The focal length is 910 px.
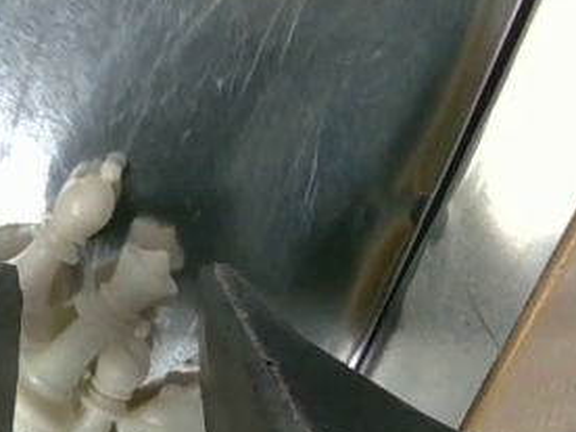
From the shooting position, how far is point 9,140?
6.22 inches

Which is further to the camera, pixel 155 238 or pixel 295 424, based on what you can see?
pixel 155 238

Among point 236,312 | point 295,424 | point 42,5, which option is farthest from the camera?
point 42,5

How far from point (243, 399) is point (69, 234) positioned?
0.07m

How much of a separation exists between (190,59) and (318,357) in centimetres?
7.0

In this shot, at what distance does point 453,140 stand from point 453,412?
5.3 centimetres

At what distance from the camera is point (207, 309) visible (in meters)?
0.13

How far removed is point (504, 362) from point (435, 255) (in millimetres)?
27

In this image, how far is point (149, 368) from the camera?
168 mm

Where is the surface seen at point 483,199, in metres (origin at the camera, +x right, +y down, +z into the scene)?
(0.033, -0.003, 0.167)

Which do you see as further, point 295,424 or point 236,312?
point 236,312

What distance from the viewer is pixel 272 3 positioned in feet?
0.51

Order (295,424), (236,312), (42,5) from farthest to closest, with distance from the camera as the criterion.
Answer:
(42,5) → (236,312) → (295,424)

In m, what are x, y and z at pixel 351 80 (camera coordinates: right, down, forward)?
(0.010, -0.023, 0.159)

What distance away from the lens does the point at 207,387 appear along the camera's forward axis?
0.13 meters

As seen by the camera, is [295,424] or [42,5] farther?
[42,5]

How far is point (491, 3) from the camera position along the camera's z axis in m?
0.16

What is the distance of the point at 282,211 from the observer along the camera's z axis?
0.545 feet

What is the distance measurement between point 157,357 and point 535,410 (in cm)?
7.3

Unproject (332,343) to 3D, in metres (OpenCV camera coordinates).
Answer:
(0.007, 0.024, 0.175)

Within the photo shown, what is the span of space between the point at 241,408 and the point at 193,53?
75mm

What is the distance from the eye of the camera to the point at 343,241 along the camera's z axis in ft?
0.55

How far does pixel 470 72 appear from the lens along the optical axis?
0.16 m
